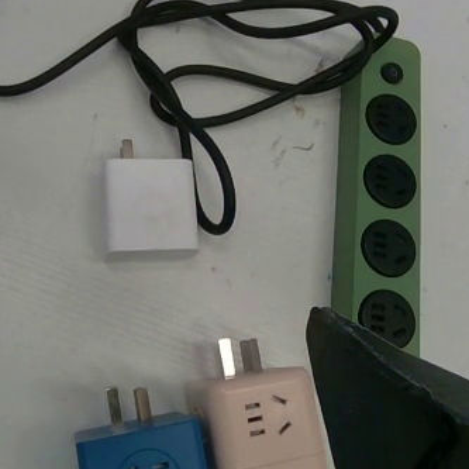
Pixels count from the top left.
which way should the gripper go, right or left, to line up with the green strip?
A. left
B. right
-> B. right
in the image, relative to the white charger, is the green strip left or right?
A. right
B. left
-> A. right
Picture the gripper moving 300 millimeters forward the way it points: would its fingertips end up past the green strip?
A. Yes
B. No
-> A. Yes
